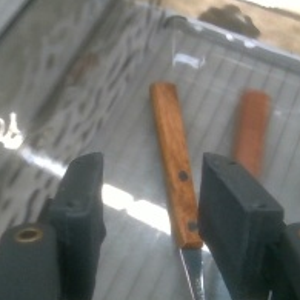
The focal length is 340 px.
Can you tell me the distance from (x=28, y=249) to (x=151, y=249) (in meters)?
0.125

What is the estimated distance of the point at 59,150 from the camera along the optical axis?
0.647 feet

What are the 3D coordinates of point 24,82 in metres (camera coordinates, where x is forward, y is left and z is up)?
(0.170, 0.066, 0.035)

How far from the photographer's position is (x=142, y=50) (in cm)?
22.7

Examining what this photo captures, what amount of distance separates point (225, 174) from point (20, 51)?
12.0 cm

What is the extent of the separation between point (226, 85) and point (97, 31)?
90 millimetres

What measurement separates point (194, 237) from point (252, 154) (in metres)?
0.061

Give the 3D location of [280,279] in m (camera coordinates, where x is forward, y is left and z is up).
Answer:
(0.070, -0.027, -0.027)

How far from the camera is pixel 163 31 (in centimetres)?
23.6

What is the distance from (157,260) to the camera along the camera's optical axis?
17.9cm

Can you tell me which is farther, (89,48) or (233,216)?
(89,48)

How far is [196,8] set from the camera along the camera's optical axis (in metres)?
0.232

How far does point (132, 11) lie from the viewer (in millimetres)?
229

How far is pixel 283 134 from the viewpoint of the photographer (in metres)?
0.210

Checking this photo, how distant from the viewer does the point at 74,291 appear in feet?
0.246

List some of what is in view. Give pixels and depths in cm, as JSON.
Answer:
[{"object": "wooden-handled knife", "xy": [174, 173], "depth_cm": 18.7}]

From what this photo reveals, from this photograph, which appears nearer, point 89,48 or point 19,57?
point 19,57

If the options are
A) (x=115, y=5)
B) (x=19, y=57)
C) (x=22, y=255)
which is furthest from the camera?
(x=115, y=5)
